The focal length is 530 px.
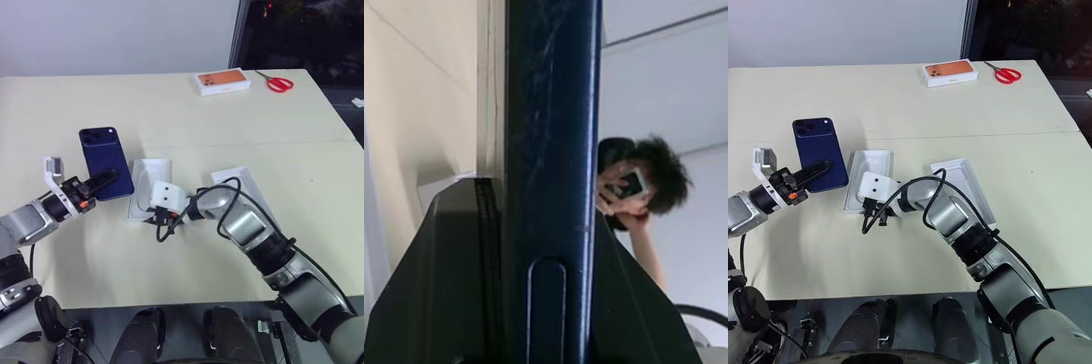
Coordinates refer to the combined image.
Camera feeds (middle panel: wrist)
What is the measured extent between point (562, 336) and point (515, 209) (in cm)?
1.5

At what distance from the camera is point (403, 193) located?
0.997 ft

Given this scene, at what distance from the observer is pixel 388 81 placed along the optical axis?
32.6cm

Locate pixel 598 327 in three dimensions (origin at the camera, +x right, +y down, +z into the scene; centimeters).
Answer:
(0.6, 1.8, 6.6)

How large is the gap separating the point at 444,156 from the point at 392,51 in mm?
93

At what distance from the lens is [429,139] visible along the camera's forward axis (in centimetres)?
37.7

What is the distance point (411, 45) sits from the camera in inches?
15.29

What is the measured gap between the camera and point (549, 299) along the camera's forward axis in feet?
0.197

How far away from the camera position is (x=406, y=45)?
0.375 m

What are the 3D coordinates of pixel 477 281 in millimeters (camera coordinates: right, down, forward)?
(-9, 13, 67)

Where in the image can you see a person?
(632, 179)

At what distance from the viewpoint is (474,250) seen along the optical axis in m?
0.070

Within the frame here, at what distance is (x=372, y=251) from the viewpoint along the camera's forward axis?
0.790 feet
